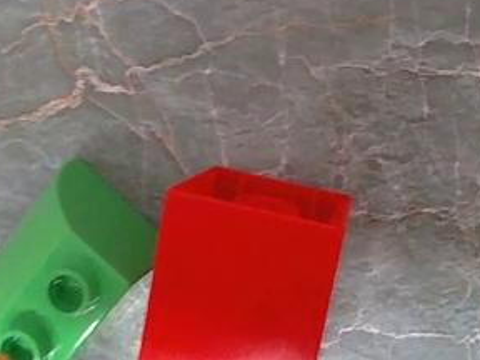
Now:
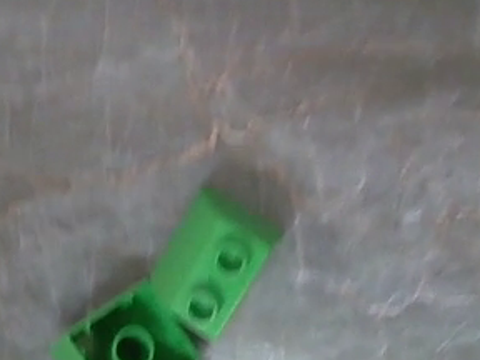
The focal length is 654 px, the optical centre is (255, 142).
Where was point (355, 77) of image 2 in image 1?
[280, 6]
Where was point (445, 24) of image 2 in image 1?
out of view
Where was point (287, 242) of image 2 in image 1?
hidden
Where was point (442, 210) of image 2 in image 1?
[397, 207]
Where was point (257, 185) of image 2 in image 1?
[137, 159]
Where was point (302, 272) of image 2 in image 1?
hidden
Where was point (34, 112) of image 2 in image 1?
out of view
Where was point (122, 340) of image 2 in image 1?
out of view
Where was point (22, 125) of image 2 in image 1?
out of view
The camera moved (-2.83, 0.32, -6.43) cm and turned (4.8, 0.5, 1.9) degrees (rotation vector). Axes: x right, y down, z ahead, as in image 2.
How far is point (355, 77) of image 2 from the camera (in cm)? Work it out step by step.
In image 1: (280, 6)
Lens distortion: small
Without the rotation = (280, 6) rotated by (-4.8, -0.5, -1.9) degrees = (270, 62)
Shift in x = 270 - 355 = -85 px
Pixels from centre = 270 - 255 = 15 px
Depth = (focal length × move right - pixels from centre × move ahead) / shift = (654 × (-2.83) - 15 × (-6.43)) / (-85) = (-1850.82 - (-96.45)) / (-85) = -1754.37 / (-85) = 20.6 cm
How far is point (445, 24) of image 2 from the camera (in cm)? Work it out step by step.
In image 1: out of view, so can't triangulate
Depth ≈ 19.9 cm
